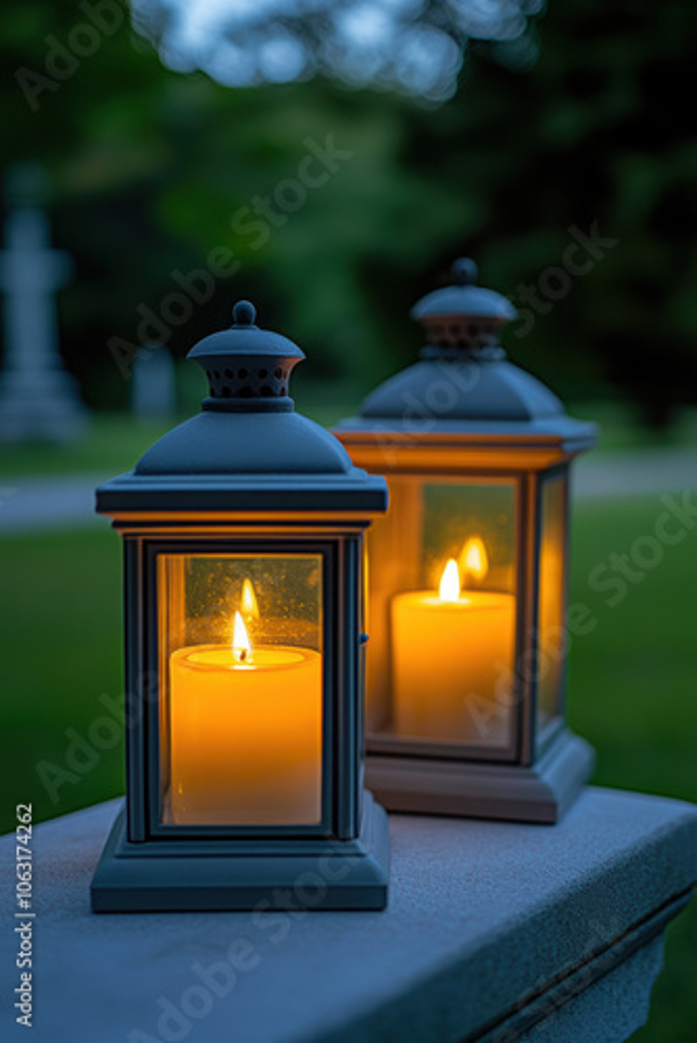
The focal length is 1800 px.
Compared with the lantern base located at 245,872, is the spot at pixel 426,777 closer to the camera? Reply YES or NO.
NO

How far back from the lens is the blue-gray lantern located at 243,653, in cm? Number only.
87.2

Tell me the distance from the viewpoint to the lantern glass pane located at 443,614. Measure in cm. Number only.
101.5

